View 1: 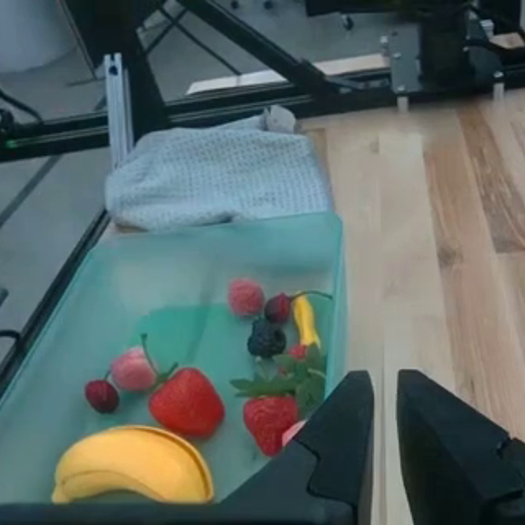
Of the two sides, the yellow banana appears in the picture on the left.
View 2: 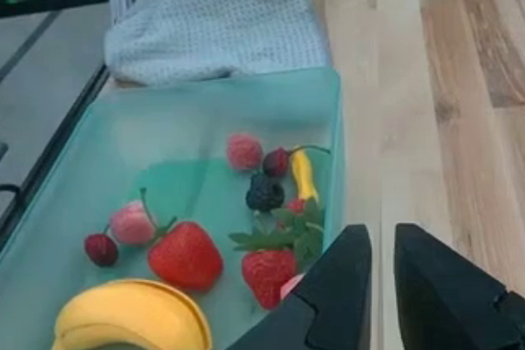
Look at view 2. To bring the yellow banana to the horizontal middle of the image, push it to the right.
